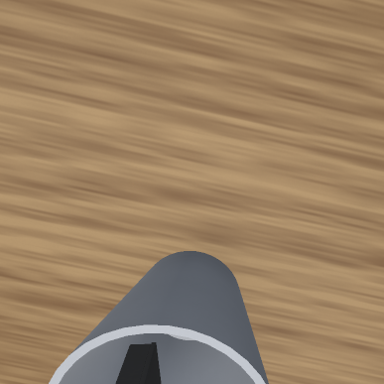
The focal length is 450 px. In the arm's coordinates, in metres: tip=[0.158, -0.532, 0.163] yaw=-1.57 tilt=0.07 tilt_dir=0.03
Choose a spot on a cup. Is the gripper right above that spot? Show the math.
Cup: at (196, 376)
Spot straight below the gripper: (258, 236)
Gap right in the image ≈ -0.037 m
Gap up in the image ≈ -0.066 m
Image right, in the arm's axes = (cos(yaw), sin(yaw)) = (cos(-1.57), sin(-1.57)) = (0.001, -1.000)
Image up, in the arm's axes = (-sin(yaw), cos(yaw)) = (1.000, 0.001)
Move = gap right × image right + gap up × image up = -0.037 × (0.001, -1.000) + (-0.066) × (1.000, 0.001) = (-0.066, 0.037) m
New position = tip + move = (0.158, -0.532) + (-0.066, 0.037) = (0.092, -0.495) m
Length of the move = √((-0.066)² + 0.037²) = 0.076 m
Lined up (within 0.02 m)? 0.076 ≥ 0.02, so no
